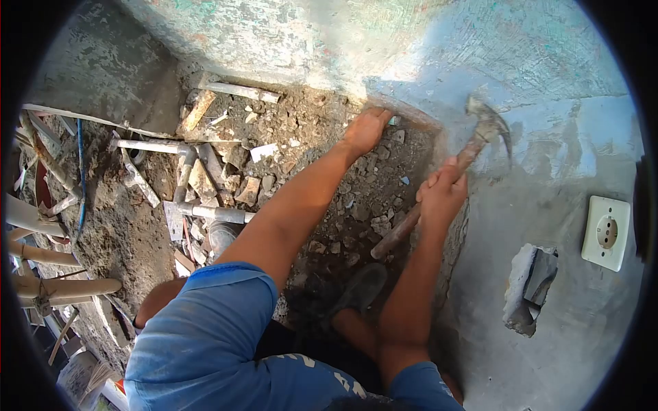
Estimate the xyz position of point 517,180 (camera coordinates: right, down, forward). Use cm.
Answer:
(31.5, -5.0, 24.4)

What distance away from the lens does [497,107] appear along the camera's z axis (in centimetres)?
25.4

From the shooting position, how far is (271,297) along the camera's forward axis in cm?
21.1

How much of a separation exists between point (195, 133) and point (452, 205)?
26.29 inches

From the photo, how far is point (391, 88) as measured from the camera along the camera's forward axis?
37.3 cm

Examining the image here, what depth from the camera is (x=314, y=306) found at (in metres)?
0.555

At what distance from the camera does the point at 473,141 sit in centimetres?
24.3

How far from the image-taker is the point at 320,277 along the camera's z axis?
0.562 meters

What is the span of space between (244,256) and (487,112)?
38.0cm

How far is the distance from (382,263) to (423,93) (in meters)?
0.473

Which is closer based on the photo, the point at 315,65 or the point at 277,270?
the point at 277,270

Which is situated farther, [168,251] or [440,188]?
[168,251]

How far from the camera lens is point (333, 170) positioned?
1.150 feet

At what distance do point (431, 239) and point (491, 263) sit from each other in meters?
0.149

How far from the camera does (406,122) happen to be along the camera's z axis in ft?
1.689

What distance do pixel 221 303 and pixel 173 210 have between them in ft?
1.855

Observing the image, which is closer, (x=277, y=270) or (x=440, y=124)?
(x=277, y=270)

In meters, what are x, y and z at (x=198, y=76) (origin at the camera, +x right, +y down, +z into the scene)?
(-0.371, -0.378, 0.422)

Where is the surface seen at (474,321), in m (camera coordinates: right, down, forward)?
(0.280, 0.214, 0.289)

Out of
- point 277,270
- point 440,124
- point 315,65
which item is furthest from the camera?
point 440,124

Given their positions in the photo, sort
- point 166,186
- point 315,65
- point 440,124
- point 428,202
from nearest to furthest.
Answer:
point 428,202 < point 315,65 < point 440,124 < point 166,186

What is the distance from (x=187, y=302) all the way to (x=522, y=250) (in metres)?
0.440

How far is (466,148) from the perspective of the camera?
0.253m
